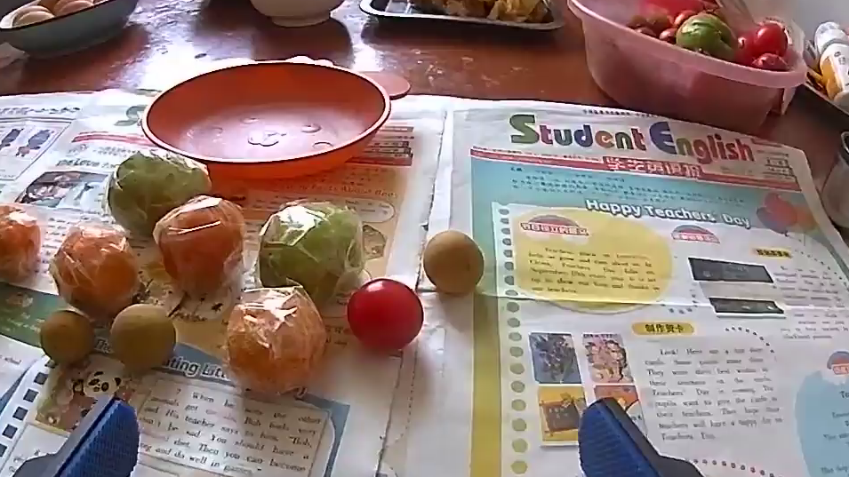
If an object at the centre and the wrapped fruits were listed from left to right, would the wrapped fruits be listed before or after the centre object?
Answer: Before.
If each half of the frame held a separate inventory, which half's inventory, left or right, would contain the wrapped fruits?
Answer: Left.
